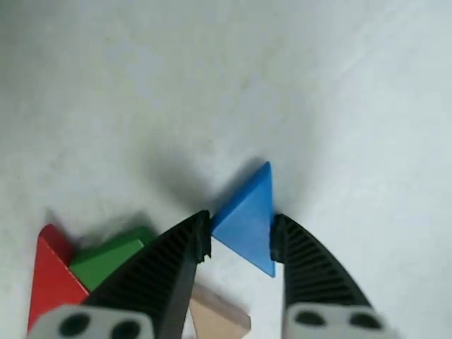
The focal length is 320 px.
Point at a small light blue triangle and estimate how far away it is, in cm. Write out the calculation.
Location: (248, 212)
Opposite edges: (211, 221), (272, 219)
Size in the image = √((272 - 211)² + (221 - 219)²) = 61 px
Real size ≈ 2.3 cm
Distance from the camera = focal length · real size / size in the image = 320 · 2.3 / 61 = 12.1 cm
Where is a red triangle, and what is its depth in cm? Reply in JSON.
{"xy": [49, 277], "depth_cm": 13.0}
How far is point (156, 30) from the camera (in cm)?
9.6
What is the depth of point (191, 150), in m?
0.114
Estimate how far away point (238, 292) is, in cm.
14.6
